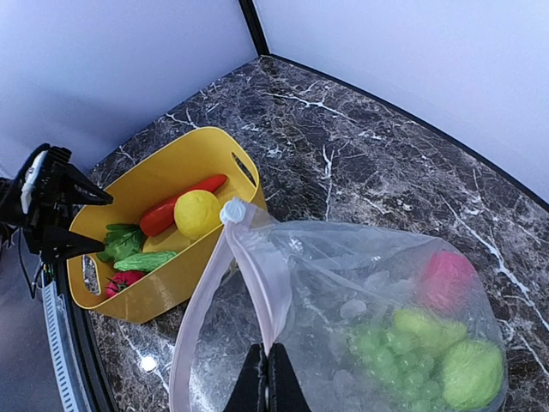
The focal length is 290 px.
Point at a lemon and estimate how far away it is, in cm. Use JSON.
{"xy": [197, 210], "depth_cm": 42.1}
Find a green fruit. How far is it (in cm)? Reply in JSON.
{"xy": [472, 373], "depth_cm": 20.0}
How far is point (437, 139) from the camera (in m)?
0.457
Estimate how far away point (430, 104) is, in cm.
47.5
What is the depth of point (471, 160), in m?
0.414
